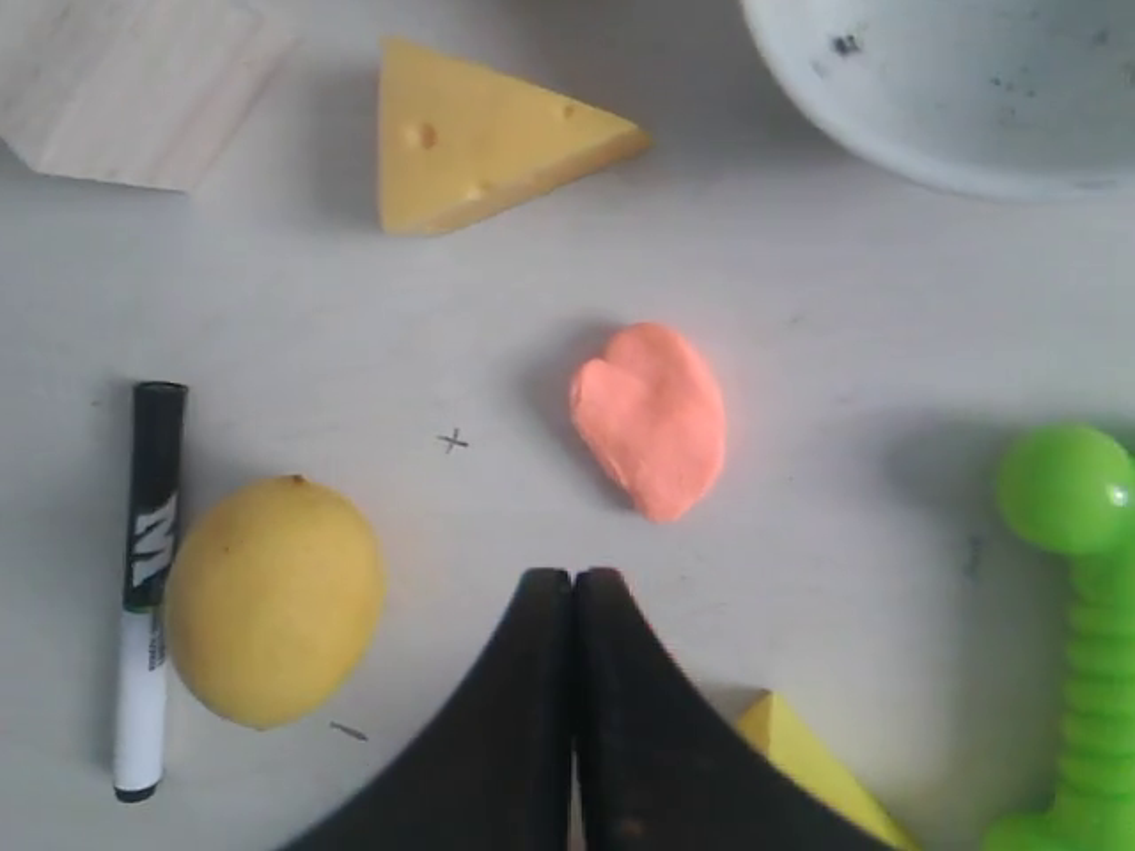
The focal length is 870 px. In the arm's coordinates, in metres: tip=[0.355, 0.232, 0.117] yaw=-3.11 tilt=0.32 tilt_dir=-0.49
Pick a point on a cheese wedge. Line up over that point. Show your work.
Cheese wedge: pixel (474, 140)
Where the gripper would land: (686, 433)
Gap right in the picture ≈ -0.059 m
Gap up in the picture ≈ 0.075 m
Picture right, in the arm's axes = (cos(yaw), sin(yaw)) = (cos(-3.11), sin(-3.11)) = (-1.000, -0.032)
Picture up, in the arm's axes = (-sin(yaw), cos(yaw)) = (0.032, -1.000)
Move = gap right * picture right + gap up * picture up = -0.059 * (-1.000, -0.032) + 0.075 * (0.032, -1.000) = (0.061, -0.073) m
Goal = tip + move = (0.355, 0.232) + (0.061, -0.073) = (0.416, 0.159) m
Distance to move = sqrt(0.061^2 + (-0.073)^2) = 0.095 m
Lined up already (within 0.02 m)? 0.095 >= 0.02, so no
